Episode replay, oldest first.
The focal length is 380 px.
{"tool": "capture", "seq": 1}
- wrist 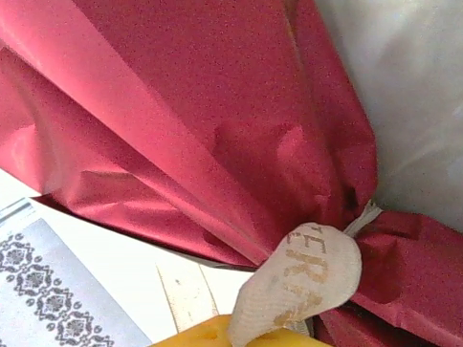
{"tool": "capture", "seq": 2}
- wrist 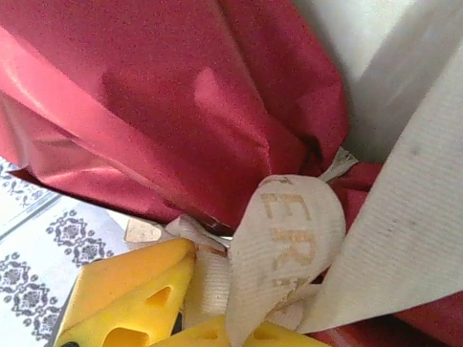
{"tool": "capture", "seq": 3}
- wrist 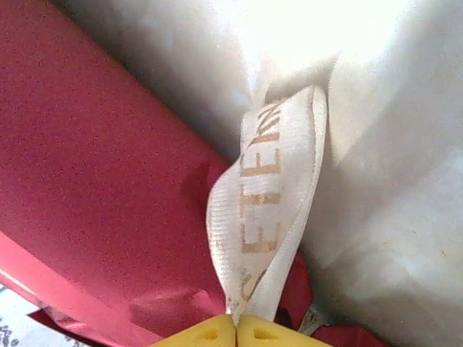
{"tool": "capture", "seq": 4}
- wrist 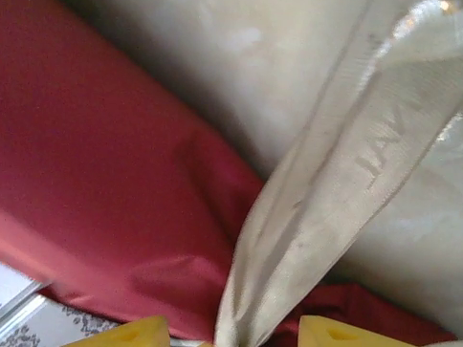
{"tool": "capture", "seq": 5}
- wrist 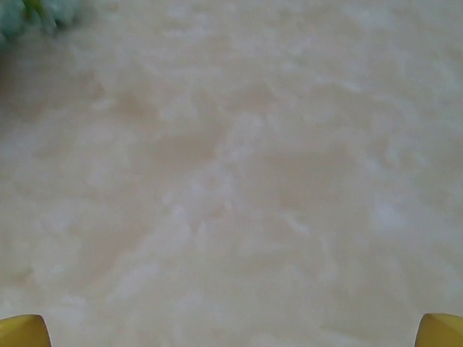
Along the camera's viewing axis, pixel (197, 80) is 28.3 cm out.
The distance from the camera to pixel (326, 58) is 29.3 cm.
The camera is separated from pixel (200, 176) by 22.7 cm.
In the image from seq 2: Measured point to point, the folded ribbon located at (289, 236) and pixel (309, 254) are 0.6 cm apart.
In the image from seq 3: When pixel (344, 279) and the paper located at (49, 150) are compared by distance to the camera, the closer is the paper located at (49, 150).
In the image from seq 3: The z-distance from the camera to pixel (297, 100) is 10.8 cm.
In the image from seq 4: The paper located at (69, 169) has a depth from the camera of 11.2 cm.
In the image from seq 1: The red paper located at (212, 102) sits 9.0 cm from the camera.
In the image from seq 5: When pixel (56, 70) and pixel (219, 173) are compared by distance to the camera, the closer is pixel (219, 173).
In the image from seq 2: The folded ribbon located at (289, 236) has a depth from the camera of 7.7 cm.
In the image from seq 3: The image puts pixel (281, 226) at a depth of 10.5 cm.
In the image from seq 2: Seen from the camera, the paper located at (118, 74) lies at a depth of 7.9 cm.
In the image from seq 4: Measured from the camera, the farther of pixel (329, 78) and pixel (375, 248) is pixel (375, 248).
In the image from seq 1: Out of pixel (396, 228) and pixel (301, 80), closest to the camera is pixel (301, 80).
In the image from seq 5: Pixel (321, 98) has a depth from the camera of 26.5 cm.
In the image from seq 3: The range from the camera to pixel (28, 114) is 10.9 cm.
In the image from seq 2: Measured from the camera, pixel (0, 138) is 14.4 cm away.
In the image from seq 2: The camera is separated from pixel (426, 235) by 7.1 cm.
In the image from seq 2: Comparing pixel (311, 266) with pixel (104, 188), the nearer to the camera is pixel (311, 266).
